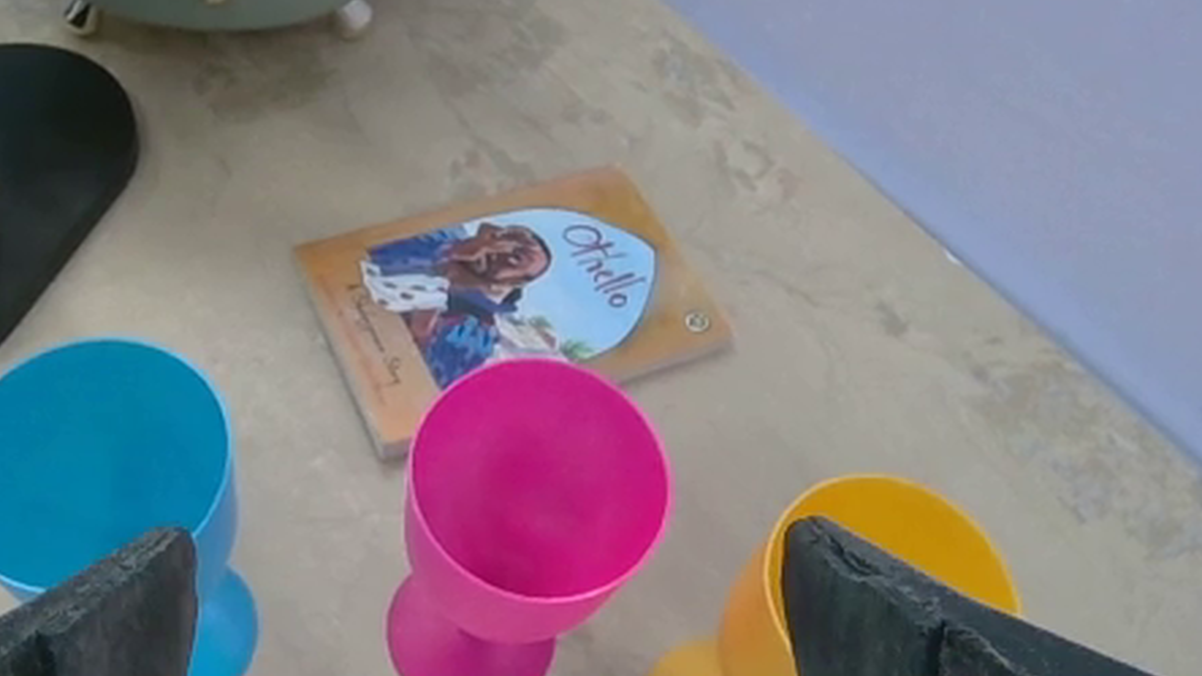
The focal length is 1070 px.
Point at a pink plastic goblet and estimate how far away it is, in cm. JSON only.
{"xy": [538, 468], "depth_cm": 38.8}
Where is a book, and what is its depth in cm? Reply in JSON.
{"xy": [568, 270], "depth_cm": 56.9}
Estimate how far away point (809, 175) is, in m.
0.640
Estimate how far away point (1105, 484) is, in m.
0.562
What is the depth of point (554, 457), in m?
0.382
